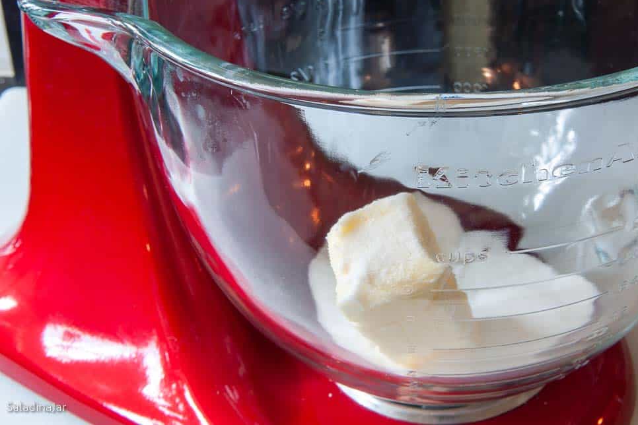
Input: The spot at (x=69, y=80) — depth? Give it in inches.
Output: 20.2 in, roughly.
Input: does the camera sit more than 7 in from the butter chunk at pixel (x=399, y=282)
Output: yep
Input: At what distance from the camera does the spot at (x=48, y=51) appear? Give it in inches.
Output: Its depth is about 20.1 in.
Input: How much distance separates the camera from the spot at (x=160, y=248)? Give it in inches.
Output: Somewhere near 20.7 in.
